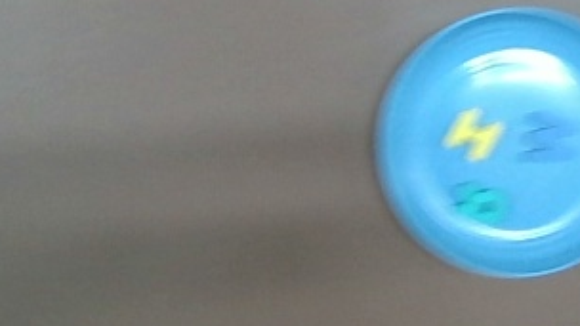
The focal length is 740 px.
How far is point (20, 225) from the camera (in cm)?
58.2
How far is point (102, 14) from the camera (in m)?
0.572
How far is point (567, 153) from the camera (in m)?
0.552
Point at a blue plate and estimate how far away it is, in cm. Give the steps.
Location: (516, 151)
Endpoints: (517, 8), (517, 275)
Span in pixels = 275 - 8 = 267 px
Real span: about 19.6 cm
Distance from the camera = focal length * real span / span in pixels = 740 * 19.6 / 267 = 54.3 cm
